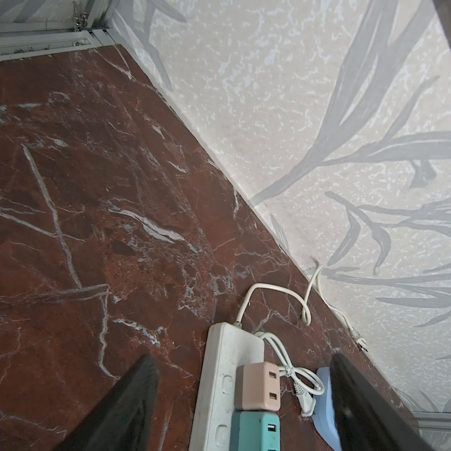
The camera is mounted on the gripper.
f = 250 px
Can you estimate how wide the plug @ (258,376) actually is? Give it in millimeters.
Edge to edge, the plug @ (258,376) spans 49 mm.
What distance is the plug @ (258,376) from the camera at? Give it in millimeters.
Measured from the camera, the plug @ (258,376) is 270 mm away.
